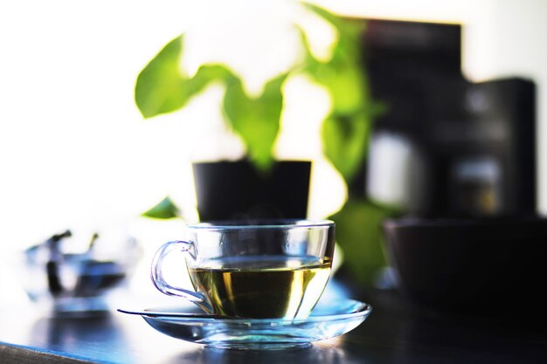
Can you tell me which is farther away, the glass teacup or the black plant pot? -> black plant pot
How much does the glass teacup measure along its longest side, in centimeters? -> 11.3
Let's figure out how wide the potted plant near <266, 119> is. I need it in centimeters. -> 19.8
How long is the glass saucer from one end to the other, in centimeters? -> 15.0
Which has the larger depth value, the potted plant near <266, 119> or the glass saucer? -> potted plant
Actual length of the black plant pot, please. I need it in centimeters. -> 9.7
